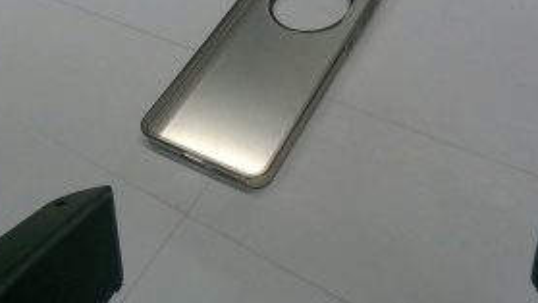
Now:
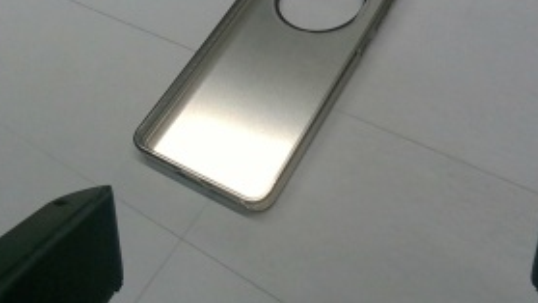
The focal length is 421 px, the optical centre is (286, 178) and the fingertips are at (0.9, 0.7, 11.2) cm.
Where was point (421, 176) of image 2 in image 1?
[406, 154]
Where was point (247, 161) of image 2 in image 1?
[245, 143]
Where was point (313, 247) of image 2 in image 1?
[308, 218]
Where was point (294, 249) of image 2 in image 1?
[290, 220]
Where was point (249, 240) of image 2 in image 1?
[249, 213]
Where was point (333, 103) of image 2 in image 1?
[323, 93]
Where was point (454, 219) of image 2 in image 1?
[437, 190]
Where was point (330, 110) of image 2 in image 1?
[321, 99]
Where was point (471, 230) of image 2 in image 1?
[453, 200]
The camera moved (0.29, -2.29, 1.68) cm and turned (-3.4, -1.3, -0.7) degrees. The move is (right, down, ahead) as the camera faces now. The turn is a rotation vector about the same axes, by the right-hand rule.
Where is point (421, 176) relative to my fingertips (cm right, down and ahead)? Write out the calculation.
Same point in image 1: (406, 154)
Lens distortion: small
Without the rotation = (406, 154) rotated by (3.4, 1.3, 0.7) degrees = (417, 130)
Shift in y = 130 − 176 = -46 px
Pixels from centre = 130 − 178 = -48 px
Depth = (focal length × move down − pixels from centre × move ahead) / shift = (421 × (-2.29) − (-48) × 1.68) / (-46) = (-964.09 − (-80.64)) / (-46) = -883.45 / (-46) = 19.2 cm
Right of the camera = (x − centre x) × depth / focal length = (421 − 286) × 19.2 / 421 = 6.2 cm
Down from the camera = (y − centre y) × depth / focal length = (176 − 178) × 19.2 / 421 = -0.1 cm
Offset = (right, down, depth) − fingertips = (6.2, -0.1, 19.2) − (0.9, 0.7, 11.2) = (5.3, -0.8, 8.0) cm
Between the fingers? no
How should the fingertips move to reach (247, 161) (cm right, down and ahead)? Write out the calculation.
Same point in image 1: (245, 143)
Lens distortion: small
Without the rotation = (245, 143) rotated by (3.4, 1.3, 0.7) degrees = (255, 117)
Shift in y = 117 − 161 = -44 px
Pixels from centre = 117 − 178 = -61 px
Depth = (focal length × move down − pixels from centre × move ahead) / shift = (421 × (-2.29) − (-61) × 1.68) / (-44) = (-964.09 − (-102.48)) / (-44) = -861.61 / (-44) = 19.6 cm
Right of the camera = (x − centre x) × depth / focal length = (247 − 286) × 19.6 / 421 = -1.8 cm
Down from the camera = (y − centre y) × depth / focal length = (161 − 178) × 19.6 / 421 = -0.8 cm
Offset = (right, down, depth) − fingertips = (-1.8, -0.8, 19.6) − (0.9, 0.7, 11.2) = (-2.7, -1.5, 8.4) cm
Between the fingers? no
